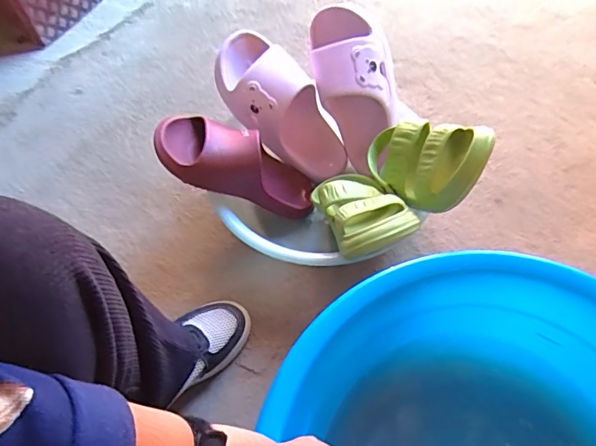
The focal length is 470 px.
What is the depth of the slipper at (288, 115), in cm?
69.3
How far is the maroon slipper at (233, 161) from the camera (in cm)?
64.2
